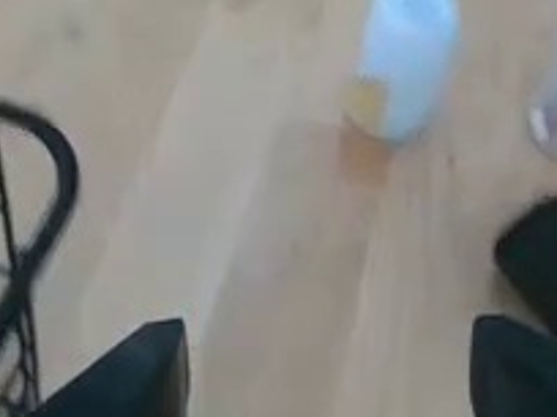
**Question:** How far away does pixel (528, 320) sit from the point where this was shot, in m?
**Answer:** 0.316 metres

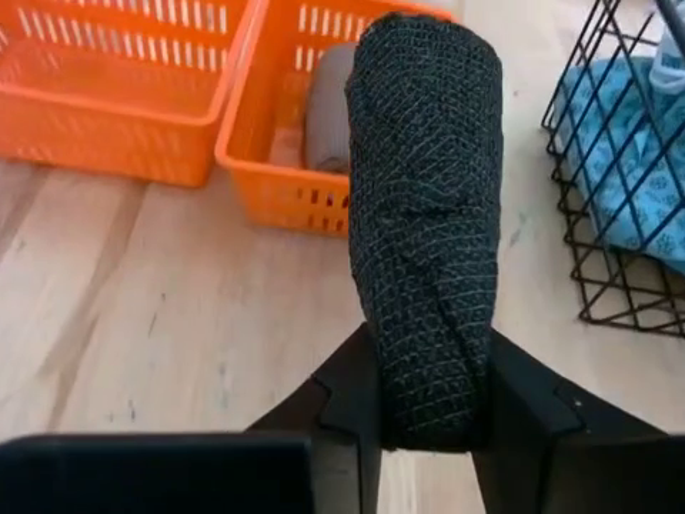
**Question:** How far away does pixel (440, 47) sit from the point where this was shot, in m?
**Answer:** 0.102 metres

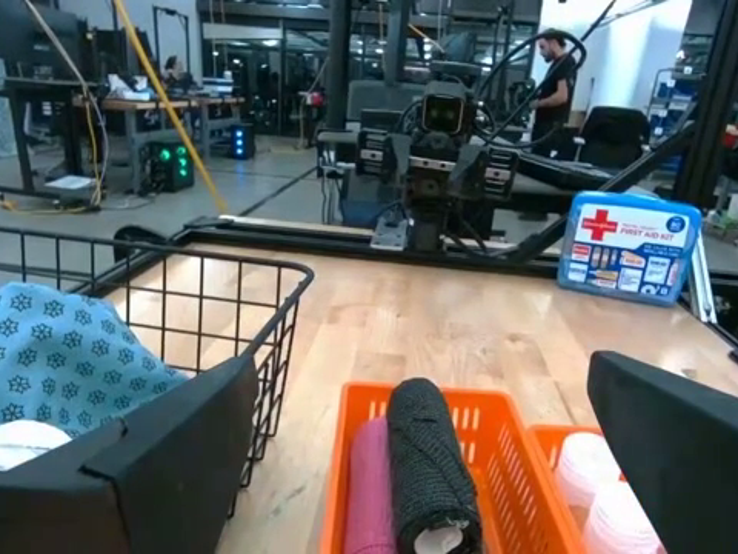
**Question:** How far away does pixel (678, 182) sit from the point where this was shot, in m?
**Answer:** 0.672 metres

